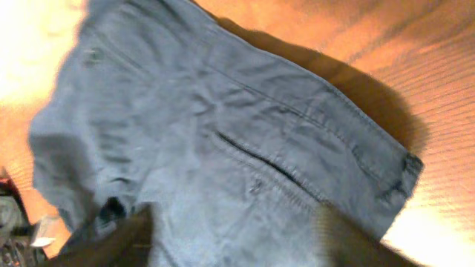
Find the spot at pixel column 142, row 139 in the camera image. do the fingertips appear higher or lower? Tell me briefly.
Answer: In the camera image, the fingertips appear lower than the spot at pixel column 142, row 139.
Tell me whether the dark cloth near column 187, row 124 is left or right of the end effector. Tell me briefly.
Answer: For the dark cloth near column 187, row 124, it's left.
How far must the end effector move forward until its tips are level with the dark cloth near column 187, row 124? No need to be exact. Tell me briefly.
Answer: 8 in.
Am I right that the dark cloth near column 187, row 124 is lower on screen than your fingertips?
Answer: No.
